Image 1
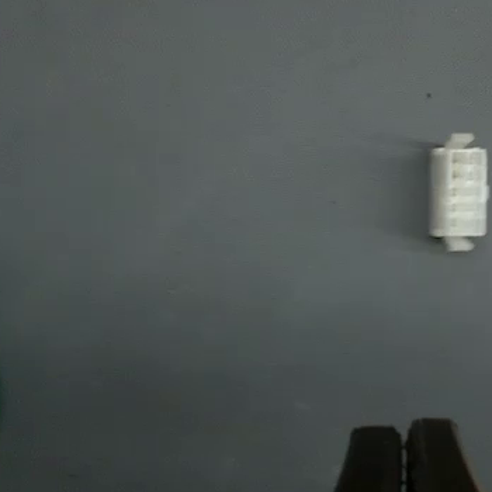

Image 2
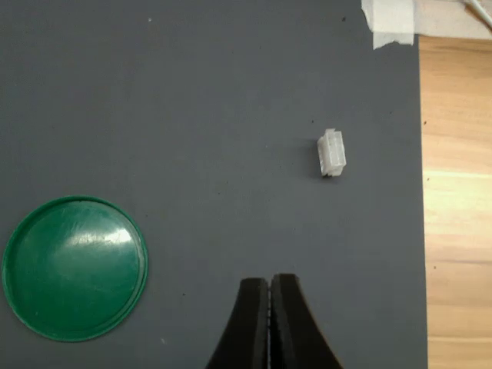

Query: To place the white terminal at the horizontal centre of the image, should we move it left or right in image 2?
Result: left
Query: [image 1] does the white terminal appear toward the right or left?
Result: right
